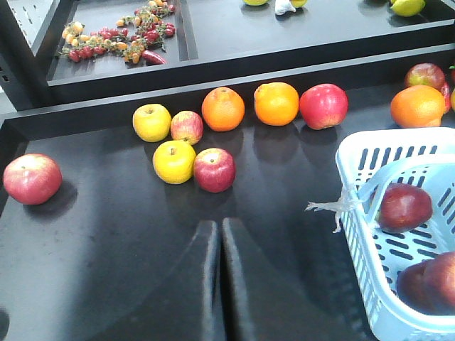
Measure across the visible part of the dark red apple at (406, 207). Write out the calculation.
Physical size ≈ 7.3 cm
Endpoints: (401, 232), (411, 184)
Size in pixels = √((411 − 401)² + (232 − 184)²) = 49 px
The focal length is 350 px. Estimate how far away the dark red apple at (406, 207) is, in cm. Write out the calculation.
Distance = focal length × physical size / size in pixels = 350 × 7.3 / 49 = 52.1 cm
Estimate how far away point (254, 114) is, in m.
0.797
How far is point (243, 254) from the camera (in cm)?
9.1
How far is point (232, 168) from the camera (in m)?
0.618
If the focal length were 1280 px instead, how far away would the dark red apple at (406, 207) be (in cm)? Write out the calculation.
Distance = focal length × physical size / size in pixels = 1280 × 7.3 / 49 = 190.7 cm
